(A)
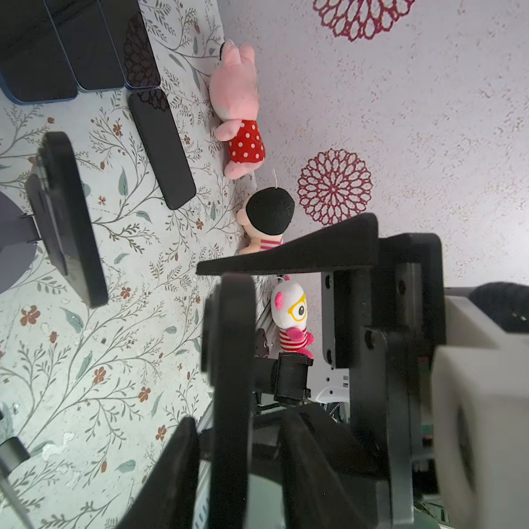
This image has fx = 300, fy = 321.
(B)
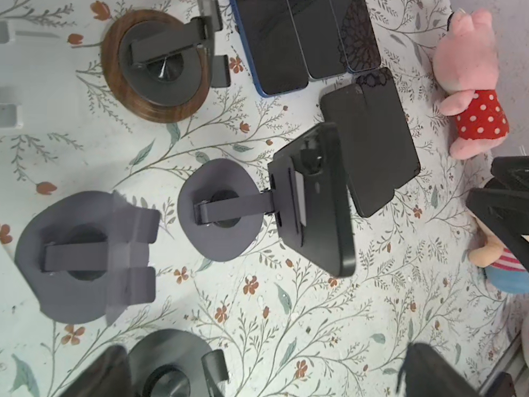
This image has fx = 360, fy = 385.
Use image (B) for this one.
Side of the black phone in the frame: right.
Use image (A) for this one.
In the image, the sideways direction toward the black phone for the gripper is left.
